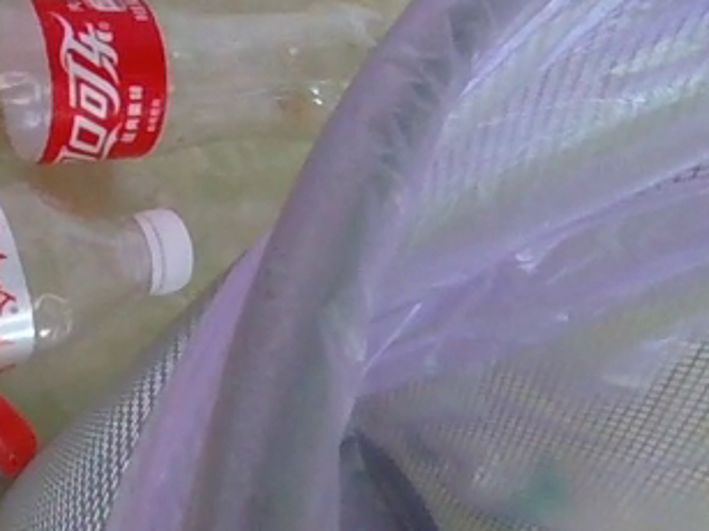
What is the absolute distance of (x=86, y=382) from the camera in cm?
34.2

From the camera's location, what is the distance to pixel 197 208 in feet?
1.296

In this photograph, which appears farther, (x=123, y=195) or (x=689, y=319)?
(x=123, y=195)

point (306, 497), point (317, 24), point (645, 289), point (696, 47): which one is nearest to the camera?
point (306, 497)

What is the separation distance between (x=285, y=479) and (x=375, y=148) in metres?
0.034

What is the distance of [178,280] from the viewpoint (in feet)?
1.108

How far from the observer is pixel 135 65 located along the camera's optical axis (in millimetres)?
295

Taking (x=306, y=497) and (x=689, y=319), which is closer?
(x=306, y=497)

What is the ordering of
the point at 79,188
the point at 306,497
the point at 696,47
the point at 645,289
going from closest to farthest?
the point at 306,497 → the point at 696,47 → the point at 645,289 → the point at 79,188

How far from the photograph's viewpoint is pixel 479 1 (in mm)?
108

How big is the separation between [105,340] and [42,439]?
48 mm

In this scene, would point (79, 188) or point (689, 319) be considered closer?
point (689, 319)

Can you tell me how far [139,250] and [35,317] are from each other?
0.055 meters

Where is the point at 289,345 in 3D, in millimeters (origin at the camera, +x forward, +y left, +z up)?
(83, 6, -7)

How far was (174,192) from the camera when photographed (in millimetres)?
392

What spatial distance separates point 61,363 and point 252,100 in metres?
0.160

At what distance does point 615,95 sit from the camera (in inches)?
7.17

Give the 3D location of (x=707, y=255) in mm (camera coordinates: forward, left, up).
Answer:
(236, -85, 2)

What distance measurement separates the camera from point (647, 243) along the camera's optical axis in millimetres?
238

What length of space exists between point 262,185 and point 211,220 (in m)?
0.033

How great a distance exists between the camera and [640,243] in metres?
0.238

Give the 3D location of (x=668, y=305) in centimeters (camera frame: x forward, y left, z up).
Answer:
(25.0, -8.1, -1.1)

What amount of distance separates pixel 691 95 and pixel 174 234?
0.645ft
